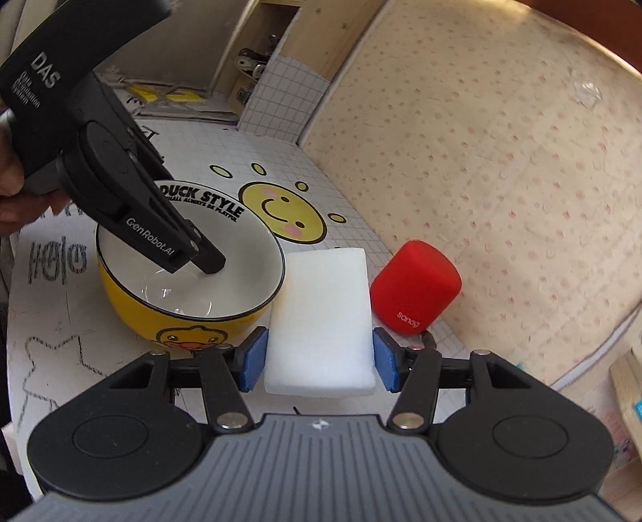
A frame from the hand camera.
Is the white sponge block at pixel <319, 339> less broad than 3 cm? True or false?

False

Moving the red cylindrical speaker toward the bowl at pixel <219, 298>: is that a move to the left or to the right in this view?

left

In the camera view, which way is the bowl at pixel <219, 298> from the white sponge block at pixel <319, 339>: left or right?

left

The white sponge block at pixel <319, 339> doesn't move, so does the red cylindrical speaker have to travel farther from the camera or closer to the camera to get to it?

closer

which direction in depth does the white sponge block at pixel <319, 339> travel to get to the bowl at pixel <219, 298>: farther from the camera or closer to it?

farther

